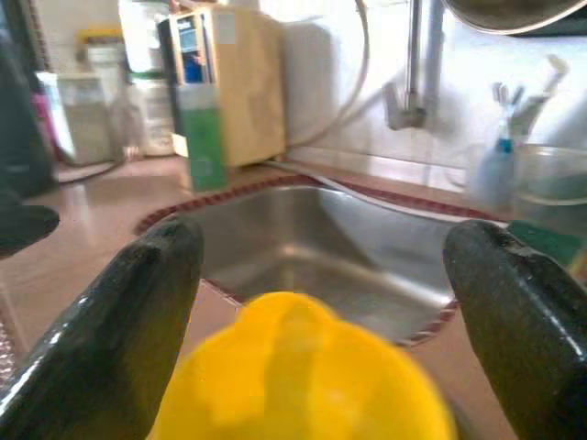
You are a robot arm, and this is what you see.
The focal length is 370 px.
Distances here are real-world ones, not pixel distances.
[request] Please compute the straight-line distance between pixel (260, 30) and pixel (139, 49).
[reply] Around 325 mm, point to point.
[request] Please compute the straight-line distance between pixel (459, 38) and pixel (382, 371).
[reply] Around 495 mm, point to point.
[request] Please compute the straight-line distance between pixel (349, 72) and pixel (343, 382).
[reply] Around 576 mm, point to point.
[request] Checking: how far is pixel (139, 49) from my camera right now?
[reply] Somewhere near 812 mm.
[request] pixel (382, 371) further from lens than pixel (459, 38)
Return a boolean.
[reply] False
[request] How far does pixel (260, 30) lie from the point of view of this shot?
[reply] Around 655 mm.
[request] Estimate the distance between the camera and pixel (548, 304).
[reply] Roughly 62 mm.
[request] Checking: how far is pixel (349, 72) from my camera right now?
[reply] 642 mm from the camera.
